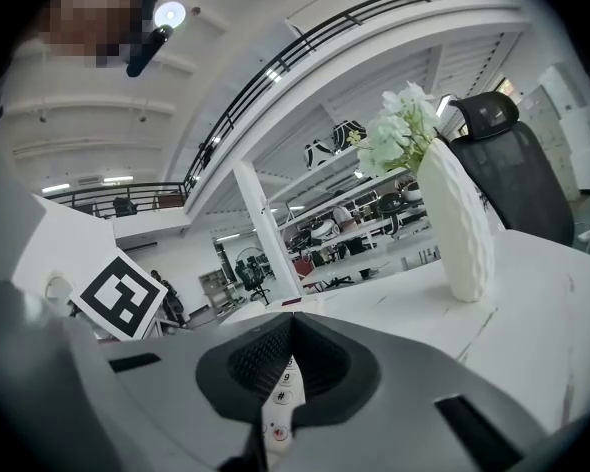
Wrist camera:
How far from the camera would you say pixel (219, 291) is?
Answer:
451.9 cm
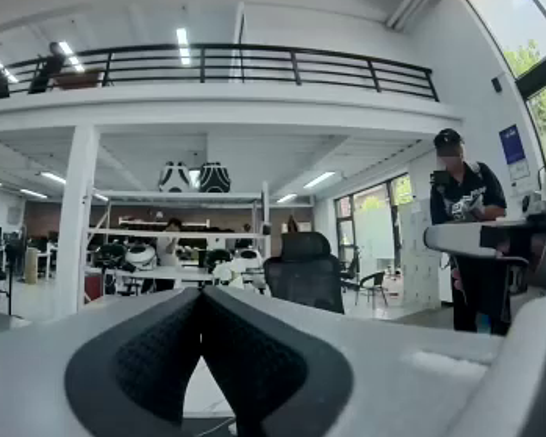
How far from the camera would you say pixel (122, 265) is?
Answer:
210.7 cm
